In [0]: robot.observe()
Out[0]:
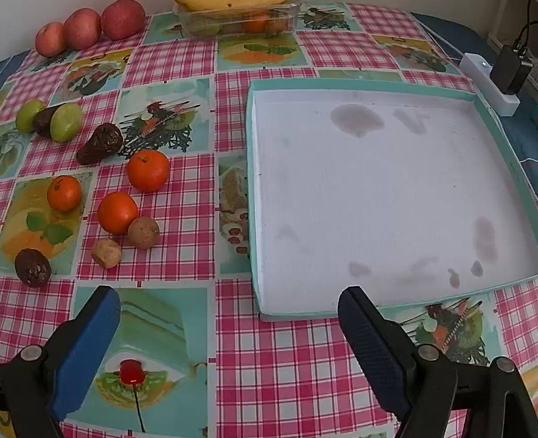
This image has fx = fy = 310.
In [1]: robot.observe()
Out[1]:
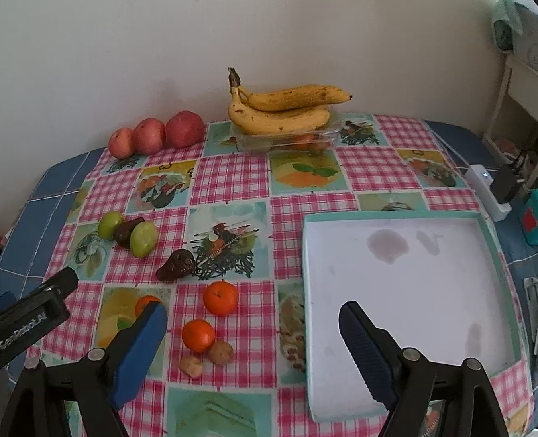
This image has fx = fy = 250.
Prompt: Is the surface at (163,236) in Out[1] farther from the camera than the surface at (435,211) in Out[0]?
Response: Yes

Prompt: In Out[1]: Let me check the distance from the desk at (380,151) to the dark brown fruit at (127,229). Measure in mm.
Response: 453 millimeters

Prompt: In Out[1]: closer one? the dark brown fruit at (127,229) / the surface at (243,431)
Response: The surface at (243,431)

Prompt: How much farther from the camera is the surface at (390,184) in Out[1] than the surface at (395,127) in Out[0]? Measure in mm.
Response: 47 millimeters

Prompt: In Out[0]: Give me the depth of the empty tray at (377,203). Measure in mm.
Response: 260 millimeters

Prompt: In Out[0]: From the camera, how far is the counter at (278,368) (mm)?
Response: 197 millimeters

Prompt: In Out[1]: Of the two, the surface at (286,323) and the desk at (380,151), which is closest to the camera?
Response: The surface at (286,323)

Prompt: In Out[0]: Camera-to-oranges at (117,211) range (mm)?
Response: 224 millimeters

